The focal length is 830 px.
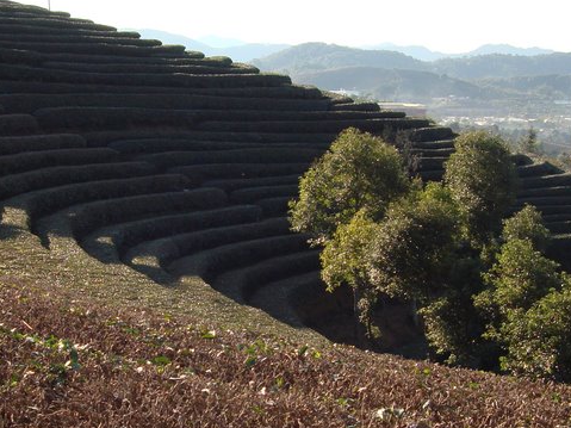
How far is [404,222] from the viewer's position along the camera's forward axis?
30.6m

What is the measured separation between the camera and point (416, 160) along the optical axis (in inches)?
2033

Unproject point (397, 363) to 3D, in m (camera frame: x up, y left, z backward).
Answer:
(-2.06, -1.54, -11.57)

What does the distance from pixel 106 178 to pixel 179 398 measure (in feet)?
102

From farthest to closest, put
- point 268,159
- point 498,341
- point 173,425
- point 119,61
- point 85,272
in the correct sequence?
point 119,61 > point 268,159 > point 498,341 > point 85,272 > point 173,425

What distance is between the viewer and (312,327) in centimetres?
3366

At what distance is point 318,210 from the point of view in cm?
3581

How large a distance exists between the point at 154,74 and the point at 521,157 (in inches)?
1073

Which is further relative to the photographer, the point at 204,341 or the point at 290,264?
the point at 290,264

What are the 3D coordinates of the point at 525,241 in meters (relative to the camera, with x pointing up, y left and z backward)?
(-1.04, -8.56, -31.02)

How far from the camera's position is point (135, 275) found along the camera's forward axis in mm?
21332

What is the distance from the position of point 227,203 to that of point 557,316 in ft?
55.2

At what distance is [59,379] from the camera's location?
5857mm

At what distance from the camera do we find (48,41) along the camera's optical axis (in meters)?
55.1

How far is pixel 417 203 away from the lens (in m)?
33.1

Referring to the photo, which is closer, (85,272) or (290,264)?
(85,272)

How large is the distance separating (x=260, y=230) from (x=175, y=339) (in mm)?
26998

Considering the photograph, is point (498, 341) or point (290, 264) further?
point (290, 264)

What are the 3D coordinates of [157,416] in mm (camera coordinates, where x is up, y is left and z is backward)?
(-1292, 811, -5184)

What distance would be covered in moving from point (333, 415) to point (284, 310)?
24.5 m

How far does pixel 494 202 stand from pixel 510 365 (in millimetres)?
18813

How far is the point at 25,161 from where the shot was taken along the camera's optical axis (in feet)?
112

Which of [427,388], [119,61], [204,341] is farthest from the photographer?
[119,61]
